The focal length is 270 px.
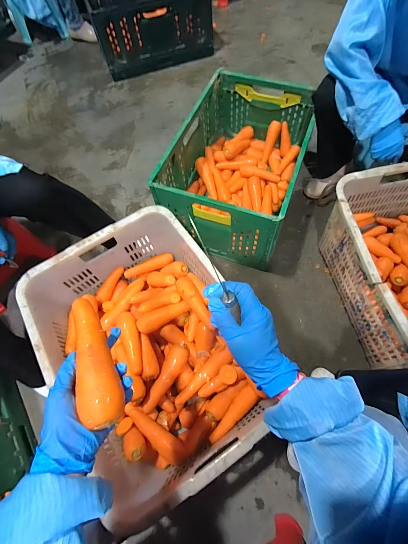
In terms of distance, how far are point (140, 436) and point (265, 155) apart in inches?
42.39

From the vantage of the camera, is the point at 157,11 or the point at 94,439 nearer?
the point at 94,439

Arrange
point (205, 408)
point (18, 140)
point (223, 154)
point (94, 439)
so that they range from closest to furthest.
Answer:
point (94, 439)
point (205, 408)
point (223, 154)
point (18, 140)

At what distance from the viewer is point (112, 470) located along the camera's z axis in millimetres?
570

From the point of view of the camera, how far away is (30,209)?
0.667 m

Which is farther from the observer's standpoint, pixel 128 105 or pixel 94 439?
pixel 128 105

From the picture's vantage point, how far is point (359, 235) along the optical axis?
25.84 inches

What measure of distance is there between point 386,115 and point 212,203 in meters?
0.511

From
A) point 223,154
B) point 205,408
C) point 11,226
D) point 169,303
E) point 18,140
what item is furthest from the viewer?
point 18,140

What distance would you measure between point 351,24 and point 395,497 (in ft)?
3.113

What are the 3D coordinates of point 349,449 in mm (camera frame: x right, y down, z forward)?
(157, 191, 284)

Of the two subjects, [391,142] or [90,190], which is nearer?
[391,142]

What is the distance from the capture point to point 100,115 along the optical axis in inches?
56.73

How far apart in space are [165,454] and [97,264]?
53.1 cm

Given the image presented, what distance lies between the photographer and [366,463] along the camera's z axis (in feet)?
0.904

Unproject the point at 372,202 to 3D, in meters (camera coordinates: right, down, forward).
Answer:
(0.549, -0.226, 0.859)

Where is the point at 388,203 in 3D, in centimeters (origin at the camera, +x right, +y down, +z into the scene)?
(61.8, -22.9, 88.5)

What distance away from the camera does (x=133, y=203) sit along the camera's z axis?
1149 millimetres

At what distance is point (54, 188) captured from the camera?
68.0 centimetres

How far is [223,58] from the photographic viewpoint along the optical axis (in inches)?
61.87

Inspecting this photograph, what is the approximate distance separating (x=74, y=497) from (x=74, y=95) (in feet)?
6.050

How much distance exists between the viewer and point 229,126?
3.914ft

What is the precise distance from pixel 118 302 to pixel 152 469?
0.451 meters
